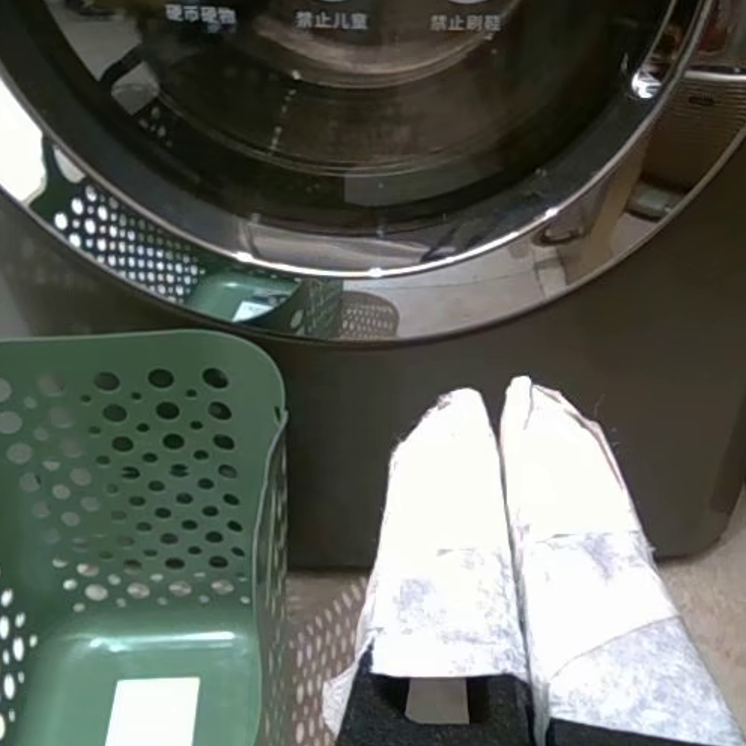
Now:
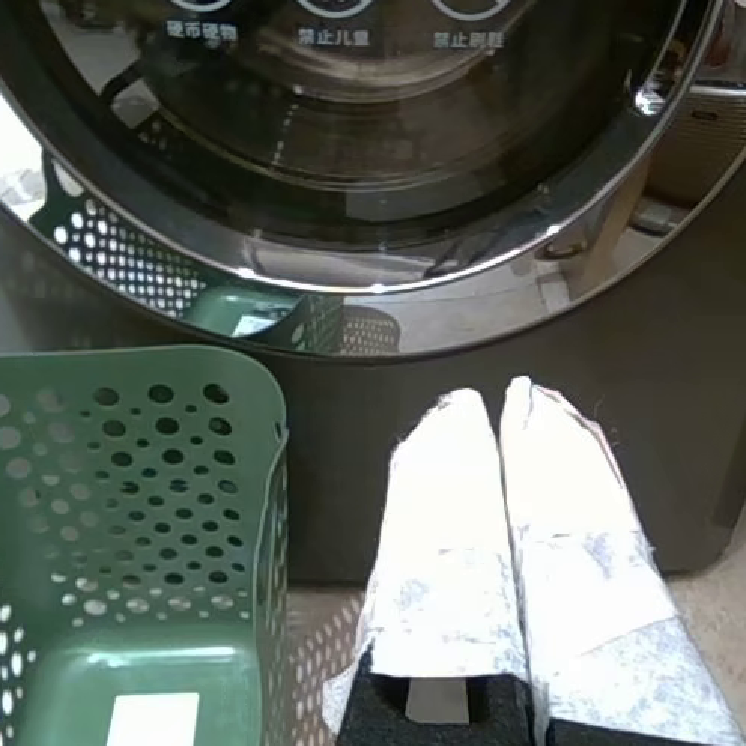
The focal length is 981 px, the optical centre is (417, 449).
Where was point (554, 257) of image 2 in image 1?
[551, 243]
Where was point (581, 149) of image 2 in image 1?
[577, 133]
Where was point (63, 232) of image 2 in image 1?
[64, 218]
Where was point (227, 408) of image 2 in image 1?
[227, 393]
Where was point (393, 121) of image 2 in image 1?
[391, 106]
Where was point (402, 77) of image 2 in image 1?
[400, 63]
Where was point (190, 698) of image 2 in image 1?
[191, 682]
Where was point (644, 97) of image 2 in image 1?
[641, 80]
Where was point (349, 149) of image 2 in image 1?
[347, 135]
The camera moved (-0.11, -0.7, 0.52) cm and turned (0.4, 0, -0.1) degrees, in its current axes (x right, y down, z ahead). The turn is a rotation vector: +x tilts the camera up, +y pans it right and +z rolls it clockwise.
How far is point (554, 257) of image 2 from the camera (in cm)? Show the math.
In image 1: (551, 243)
Lens distortion: small
With the camera's turn undone = (551, 243) rotated by (-0.4, 0, 0.1) degrees = (551, 250)
Shift in y = 250 - 257 = -7 px, too small to triangulate
Depth ~ 62.0 cm
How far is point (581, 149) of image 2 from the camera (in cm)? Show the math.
In image 1: (577, 133)
Lens distortion: small
With the camera's turn undone = (577, 133) rotated by (-0.4, 0, 0.1) degrees = (577, 141)
Shift in y = 141 - 149 = -8 px, too small to triangulate
Depth ~ 59.2 cm
